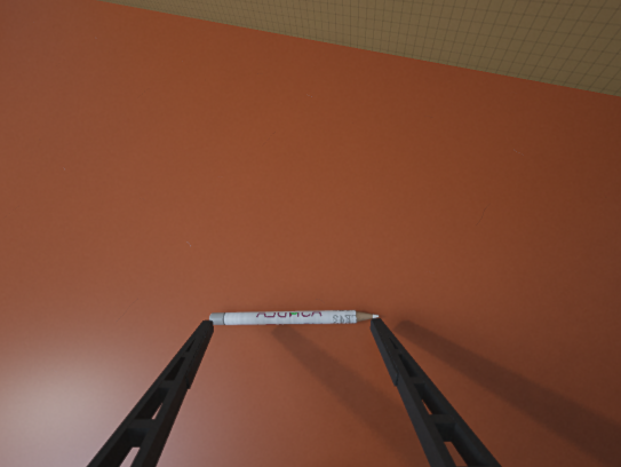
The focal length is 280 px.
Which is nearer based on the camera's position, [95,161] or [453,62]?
[95,161]

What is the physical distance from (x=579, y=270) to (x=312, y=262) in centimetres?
16.1

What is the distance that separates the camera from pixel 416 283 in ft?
0.606

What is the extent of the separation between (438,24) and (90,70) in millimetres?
457

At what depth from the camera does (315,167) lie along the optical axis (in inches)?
9.50

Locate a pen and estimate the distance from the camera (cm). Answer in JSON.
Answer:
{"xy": [289, 317], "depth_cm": 17.5}

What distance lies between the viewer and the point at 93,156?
0.934ft

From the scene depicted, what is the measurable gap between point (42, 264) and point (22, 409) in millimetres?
110

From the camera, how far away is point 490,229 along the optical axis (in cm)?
19.7

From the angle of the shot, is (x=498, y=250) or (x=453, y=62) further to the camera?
(x=453, y=62)

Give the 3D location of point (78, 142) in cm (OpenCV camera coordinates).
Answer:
(-25.4, -9.8, 29.9)

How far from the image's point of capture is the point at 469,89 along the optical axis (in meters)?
0.263

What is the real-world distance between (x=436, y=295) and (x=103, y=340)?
227 millimetres

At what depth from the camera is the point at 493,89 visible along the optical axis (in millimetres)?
259

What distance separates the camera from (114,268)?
0.216 metres

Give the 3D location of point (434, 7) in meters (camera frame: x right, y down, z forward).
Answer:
(0.150, -0.277, 0.366)

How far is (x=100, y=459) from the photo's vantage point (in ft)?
0.267

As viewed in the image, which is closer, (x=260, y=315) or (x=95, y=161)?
(x=260, y=315)
